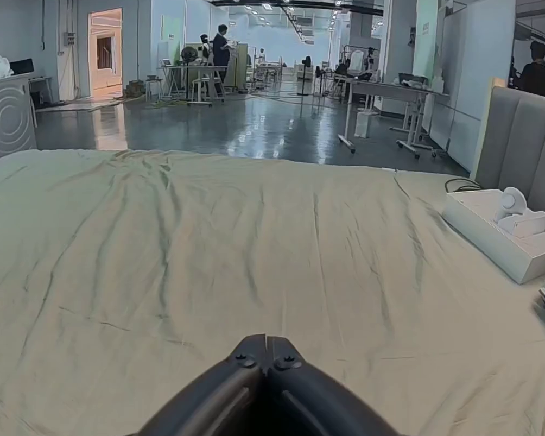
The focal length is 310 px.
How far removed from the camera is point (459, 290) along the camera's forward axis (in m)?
0.463

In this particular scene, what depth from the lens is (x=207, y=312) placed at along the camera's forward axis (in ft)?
1.322

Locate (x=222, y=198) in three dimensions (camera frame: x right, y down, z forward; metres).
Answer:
(-0.118, -0.045, 0.726)

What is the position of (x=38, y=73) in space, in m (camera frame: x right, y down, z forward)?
(-5.623, -3.468, 5.481)

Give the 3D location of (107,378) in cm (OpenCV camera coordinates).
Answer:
(-18.6, 18.3, 28.9)

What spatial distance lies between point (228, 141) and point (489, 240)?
2.951 m

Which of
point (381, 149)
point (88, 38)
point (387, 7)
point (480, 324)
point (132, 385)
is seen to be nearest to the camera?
point (132, 385)

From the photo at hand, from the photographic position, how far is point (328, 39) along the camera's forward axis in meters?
6.173

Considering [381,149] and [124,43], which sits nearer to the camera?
[381,149]

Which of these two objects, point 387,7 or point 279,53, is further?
point 279,53

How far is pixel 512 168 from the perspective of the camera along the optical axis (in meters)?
0.747

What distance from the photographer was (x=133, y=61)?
242.01 inches

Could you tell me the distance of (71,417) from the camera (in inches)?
9.18

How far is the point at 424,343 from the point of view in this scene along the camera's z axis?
0.367 m

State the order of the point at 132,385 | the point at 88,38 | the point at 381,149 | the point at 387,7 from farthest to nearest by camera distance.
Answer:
the point at 88,38, the point at 387,7, the point at 381,149, the point at 132,385

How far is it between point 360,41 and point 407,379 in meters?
7.320

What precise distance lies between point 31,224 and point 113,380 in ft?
1.552

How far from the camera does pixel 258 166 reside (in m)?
0.958

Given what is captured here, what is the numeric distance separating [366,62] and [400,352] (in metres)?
7.093

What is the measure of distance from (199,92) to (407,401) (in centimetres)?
598.2

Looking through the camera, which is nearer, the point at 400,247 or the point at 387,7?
the point at 400,247

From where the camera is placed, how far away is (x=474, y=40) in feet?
7.968

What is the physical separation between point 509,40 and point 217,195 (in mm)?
2731
